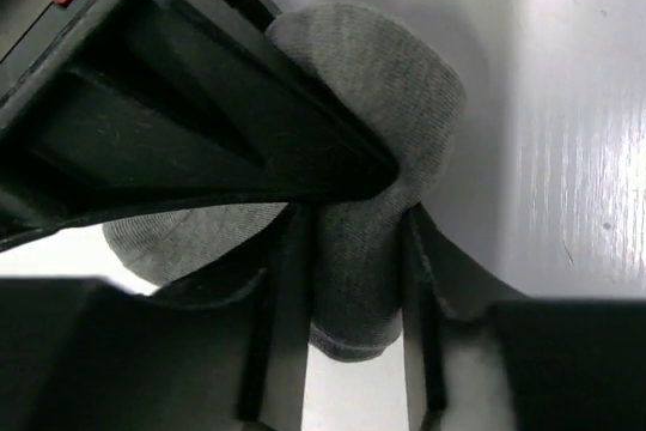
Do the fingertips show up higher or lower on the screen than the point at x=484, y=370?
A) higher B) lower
A
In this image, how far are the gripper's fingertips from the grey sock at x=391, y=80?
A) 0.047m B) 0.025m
A
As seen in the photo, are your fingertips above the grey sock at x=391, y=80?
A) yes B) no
B
